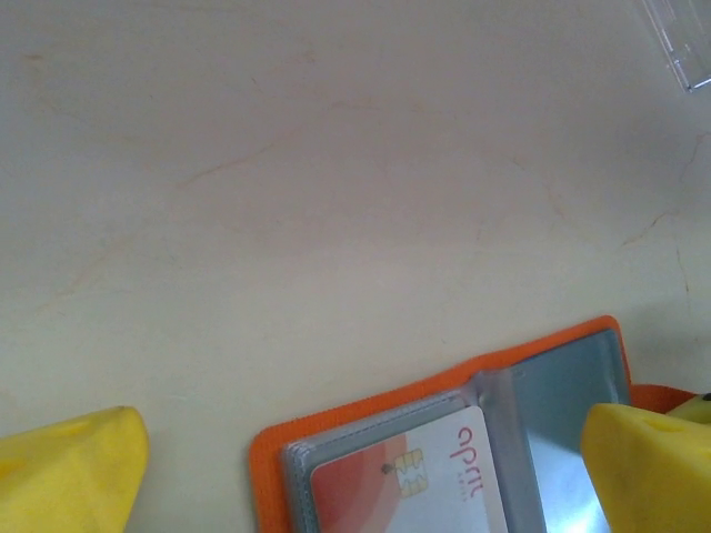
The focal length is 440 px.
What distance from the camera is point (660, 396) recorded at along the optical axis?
177 mm

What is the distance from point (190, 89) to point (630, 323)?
18.2 centimetres

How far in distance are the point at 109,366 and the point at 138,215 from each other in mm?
37

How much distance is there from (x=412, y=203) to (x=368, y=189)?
16 millimetres

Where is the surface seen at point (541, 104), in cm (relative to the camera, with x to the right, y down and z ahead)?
(7.3, -6.3, 17.0)

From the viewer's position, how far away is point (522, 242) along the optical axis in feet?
0.519

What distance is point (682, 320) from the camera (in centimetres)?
19.2

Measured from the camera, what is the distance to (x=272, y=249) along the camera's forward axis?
12.1cm

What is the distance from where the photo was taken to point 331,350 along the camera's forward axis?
12.5 cm

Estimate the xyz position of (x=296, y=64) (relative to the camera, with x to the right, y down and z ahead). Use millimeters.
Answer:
(-18, -60, 130)

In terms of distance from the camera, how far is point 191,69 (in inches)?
4.61

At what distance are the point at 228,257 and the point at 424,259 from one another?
0.061 metres

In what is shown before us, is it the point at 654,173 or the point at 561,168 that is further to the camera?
the point at 654,173

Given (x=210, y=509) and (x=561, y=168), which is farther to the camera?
(x=561, y=168)

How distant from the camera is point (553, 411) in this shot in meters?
0.148

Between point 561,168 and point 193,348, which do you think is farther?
point 561,168

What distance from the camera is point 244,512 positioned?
0.363 feet
